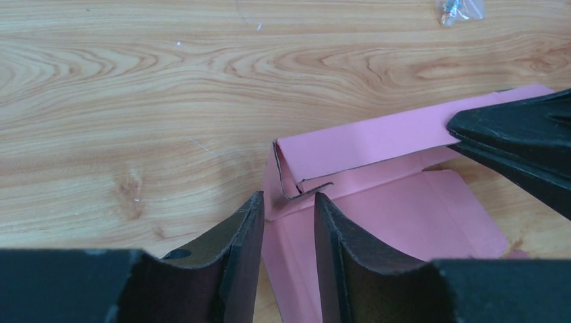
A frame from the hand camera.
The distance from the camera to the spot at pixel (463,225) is 20.8 centimeters.
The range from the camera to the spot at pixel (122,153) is 19.1 centimeters.
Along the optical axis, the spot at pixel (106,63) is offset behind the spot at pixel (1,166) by 2.8 centimeters.
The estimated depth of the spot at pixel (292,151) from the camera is 12.3 centimeters.
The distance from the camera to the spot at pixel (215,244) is 8.2 centimeters.
